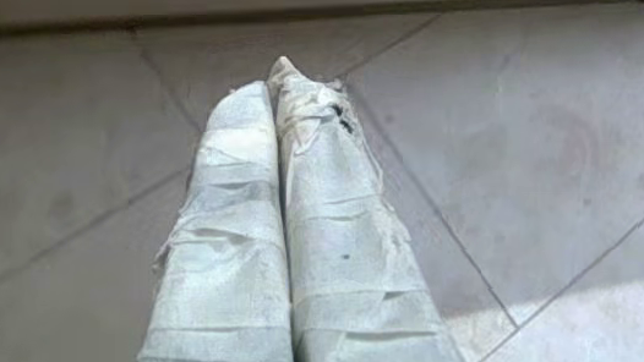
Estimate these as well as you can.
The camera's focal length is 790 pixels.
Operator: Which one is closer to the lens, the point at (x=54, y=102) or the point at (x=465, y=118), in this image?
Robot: the point at (x=54, y=102)
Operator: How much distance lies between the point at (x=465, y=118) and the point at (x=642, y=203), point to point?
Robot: Close to 9.4 inches.
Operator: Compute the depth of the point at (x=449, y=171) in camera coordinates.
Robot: The depth is 37.3 inches.
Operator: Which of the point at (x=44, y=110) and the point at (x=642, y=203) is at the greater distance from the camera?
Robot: The point at (x=642, y=203), it's more distant.
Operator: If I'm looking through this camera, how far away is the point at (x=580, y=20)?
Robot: 42.6 inches, roughly.
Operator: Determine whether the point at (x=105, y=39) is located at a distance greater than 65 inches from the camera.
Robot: no
